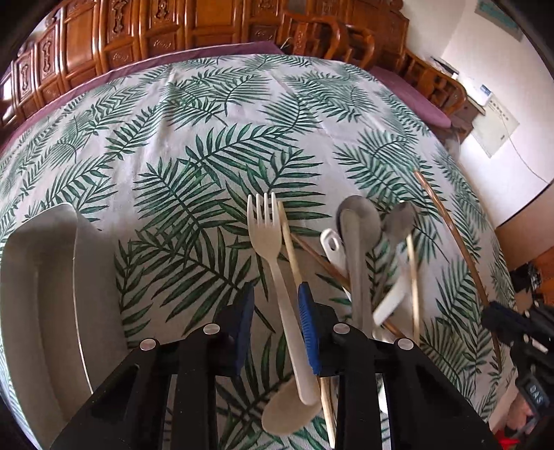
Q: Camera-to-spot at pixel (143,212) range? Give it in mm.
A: 154 mm.
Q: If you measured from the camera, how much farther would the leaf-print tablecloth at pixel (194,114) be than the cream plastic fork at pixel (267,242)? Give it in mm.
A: 60 mm.
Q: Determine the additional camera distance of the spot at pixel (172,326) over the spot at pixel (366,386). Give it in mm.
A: 74 mm.
